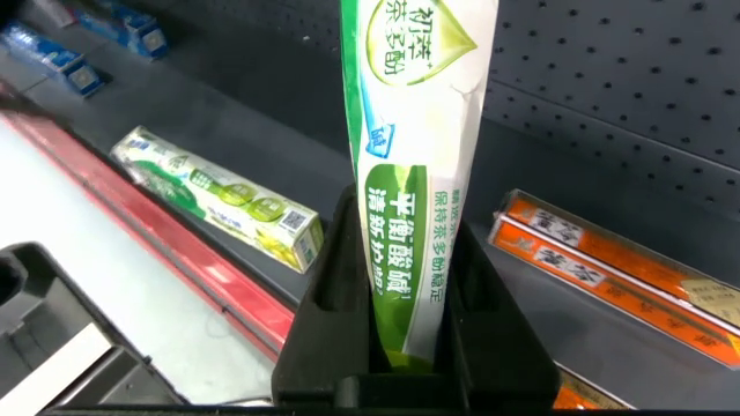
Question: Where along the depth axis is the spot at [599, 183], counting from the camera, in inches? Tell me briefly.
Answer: The spot at [599, 183] is at a depth of 15.1 in.

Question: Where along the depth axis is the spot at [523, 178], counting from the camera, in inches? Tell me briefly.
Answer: The spot at [523, 178] is at a depth of 15.6 in.

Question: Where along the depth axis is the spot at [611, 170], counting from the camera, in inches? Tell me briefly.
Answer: The spot at [611, 170] is at a depth of 15.2 in.

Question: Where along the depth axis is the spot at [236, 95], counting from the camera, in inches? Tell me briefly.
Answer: The spot at [236, 95] is at a depth of 19.8 in.

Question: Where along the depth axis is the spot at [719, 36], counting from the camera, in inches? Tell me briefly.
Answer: The spot at [719, 36] is at a depth of 10.4 in.

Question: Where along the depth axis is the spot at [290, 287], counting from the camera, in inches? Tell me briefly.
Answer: The spot at [290, 287] is at a depth of 14.1 in.

